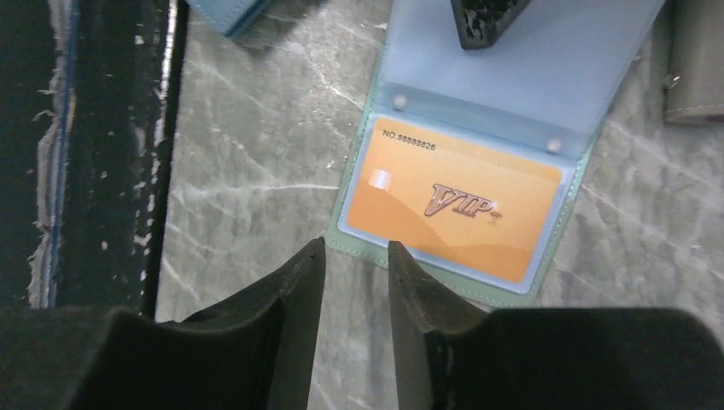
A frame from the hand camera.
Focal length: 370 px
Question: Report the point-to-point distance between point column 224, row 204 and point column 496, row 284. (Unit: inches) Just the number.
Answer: 5.7

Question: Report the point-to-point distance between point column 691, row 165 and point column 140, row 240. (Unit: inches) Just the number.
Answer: 11.0

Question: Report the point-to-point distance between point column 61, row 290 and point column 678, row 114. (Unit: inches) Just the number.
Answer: 13.2

